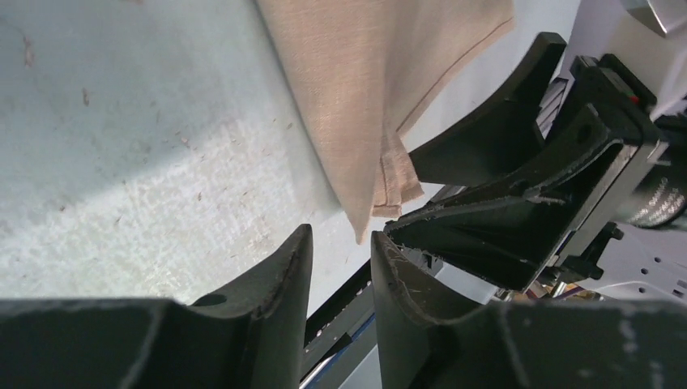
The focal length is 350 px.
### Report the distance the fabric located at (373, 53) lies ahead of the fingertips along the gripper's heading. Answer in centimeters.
In the pointing direction, the distance still to close between the jaws and the fabric located at (373, 53) is 8cm.

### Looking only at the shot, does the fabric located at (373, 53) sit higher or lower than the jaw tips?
The fabric located at (373, 53) is higher in the shot.

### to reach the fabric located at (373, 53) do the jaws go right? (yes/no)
Yes

